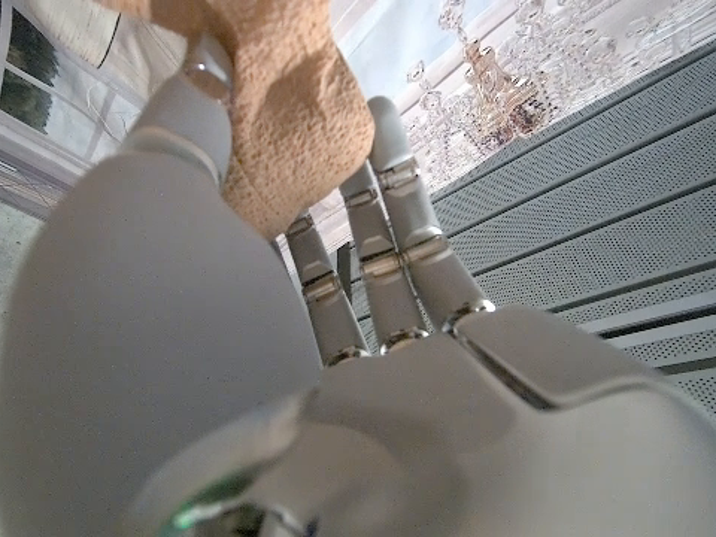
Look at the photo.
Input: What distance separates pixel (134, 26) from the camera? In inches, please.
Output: 13.4
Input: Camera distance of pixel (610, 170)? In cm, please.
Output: 114.2
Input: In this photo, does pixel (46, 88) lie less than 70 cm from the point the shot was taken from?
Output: yes
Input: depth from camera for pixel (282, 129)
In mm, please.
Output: 107
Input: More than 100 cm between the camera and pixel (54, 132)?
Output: no
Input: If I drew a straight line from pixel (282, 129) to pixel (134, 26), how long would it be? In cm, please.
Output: 38.2
